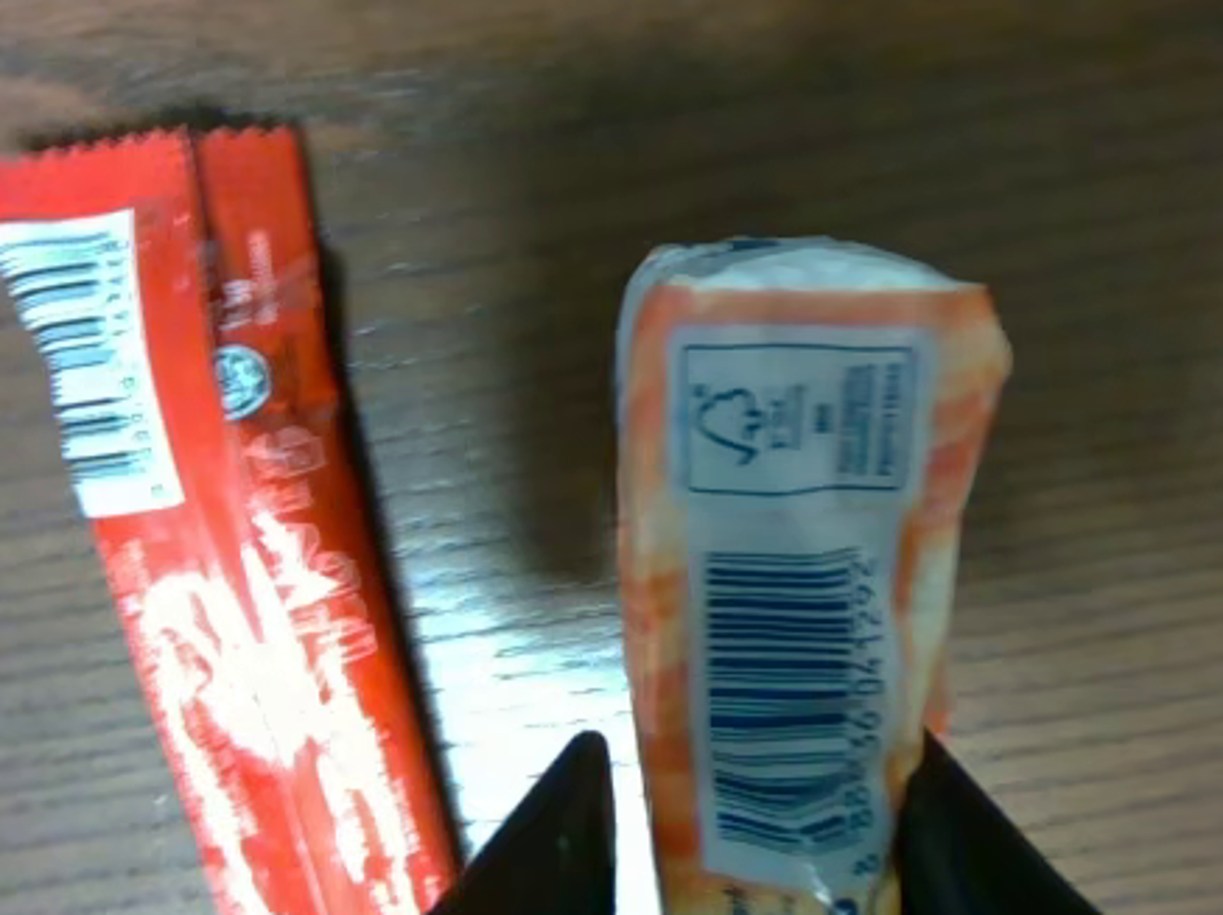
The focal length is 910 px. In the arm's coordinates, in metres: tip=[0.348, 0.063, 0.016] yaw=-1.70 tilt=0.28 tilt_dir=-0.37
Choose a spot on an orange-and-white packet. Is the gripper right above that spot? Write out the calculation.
Orange-and-white packet: at (810, 353)
Going straight down, the gripper lands at: (723, 804)
Error right in the picture: about 0.006 m
Error up in the picture: about 0.047 m
Picture right, in the arm's axes = (cos(yaw), sin(yaw)) = (cos(-1.70), sin(-1.70)) = (-0.129, -0.992)
Picture up, in the arm's axes = (-sin(yaw), cos(yaw)) = (0.992, -0.129)
Move = error right * picture right + error up * picture up = 0.006 * (-0.129, -0.992) + 0.047 * (0.992, -0.129) = (0.046, -0.012) m
New position = tip + move = (0.348, 0.063) + (0.046, -0.012) = (0.394, 0.051) m
Distance to move = sqrt(0.046^2 + (-0.012)^2) = 0.048 m
Lined up (within 0.02 m)? 0.048 >= 0.02, so no
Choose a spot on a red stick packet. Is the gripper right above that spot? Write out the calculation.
Red stick packet: at (152, 242)
Going straight down, the gripper lands at: (723, 804)
Error right in the picture: about -0.060 m
Error up in the picture: about 0.058 m
Picture right, in the arm's axes = (cos(yaw), sin(yaw)) = (cos(-1.70), sin(-1.70)) = (-0.129, -0.992)
Picture up, in the arm's axes = (-sin(yaw), cos(yaw)) = (0.992, -0.129)
Move = error right * picture right + error up * picture up = -0.060 * (-0.129, -0.992) + 0.058 * (0.992, -0.129) = (0.065, 0.052) m
New position = tip + move = (0.348, 0.063) + (0.065, 0.052) = (0.413, 0.115) m
Distance to move = sqrt(0.065^2 + 0.052^2) = 0.083 m
Lined up (within 0.02 m)? 0.083 >= 0.02, so no
